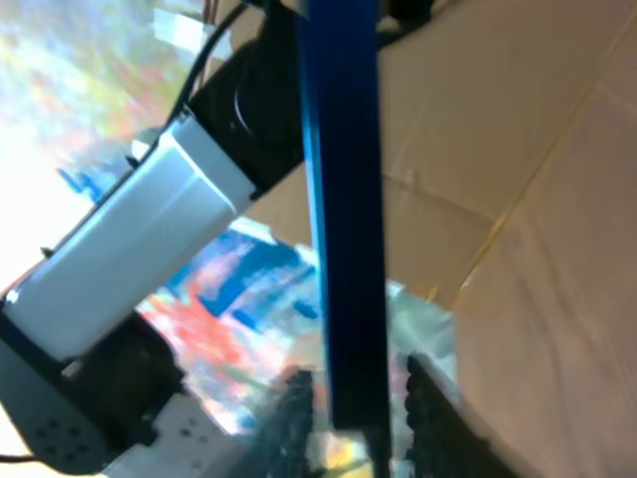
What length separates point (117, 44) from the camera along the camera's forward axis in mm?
785

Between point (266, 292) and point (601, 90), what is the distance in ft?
2.421

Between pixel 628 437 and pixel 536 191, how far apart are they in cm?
43.5

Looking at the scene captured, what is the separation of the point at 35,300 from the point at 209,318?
828mm

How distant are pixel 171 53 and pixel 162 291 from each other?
1.803ft

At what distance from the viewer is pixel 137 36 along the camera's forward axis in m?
0.770

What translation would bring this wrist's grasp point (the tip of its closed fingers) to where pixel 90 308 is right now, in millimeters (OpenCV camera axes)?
(-136, 6, 160)

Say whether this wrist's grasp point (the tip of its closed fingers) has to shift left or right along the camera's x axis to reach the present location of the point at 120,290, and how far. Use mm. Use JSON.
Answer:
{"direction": "left", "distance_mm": 117}

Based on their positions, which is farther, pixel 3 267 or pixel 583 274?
pixel 3 267

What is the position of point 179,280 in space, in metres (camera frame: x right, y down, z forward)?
(-0.322, 0.098, 1.033)

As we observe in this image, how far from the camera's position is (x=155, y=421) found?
309 millimetres

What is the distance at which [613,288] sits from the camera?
1.286ft

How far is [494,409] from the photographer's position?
0.524 m

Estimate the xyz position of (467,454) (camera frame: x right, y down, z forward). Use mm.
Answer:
(22, 31, 61)

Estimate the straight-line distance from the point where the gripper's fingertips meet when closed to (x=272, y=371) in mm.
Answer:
1057

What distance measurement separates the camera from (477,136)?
692 millimetres

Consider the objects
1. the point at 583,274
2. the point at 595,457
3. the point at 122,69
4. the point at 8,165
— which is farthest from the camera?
the point at 8,165

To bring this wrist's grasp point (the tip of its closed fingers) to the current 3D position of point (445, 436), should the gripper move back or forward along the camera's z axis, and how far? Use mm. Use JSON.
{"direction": "back", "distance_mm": 29}

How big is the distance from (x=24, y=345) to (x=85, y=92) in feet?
2.385

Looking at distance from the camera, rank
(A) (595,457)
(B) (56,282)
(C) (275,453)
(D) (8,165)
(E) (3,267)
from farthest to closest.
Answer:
(E) (3,267) → (D) (8,165) → (A) (595,457) → (B) (56,282) → (C) (275,453)

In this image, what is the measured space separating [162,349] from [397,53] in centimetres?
54.7

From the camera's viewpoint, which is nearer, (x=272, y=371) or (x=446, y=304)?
(x=446, y=304)

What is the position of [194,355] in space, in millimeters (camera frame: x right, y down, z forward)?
(-318, 300, 1136)

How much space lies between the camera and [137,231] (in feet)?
0.770

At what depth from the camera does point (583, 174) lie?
536mm

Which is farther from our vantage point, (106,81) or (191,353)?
(191,353)

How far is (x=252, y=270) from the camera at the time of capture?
96.7cm
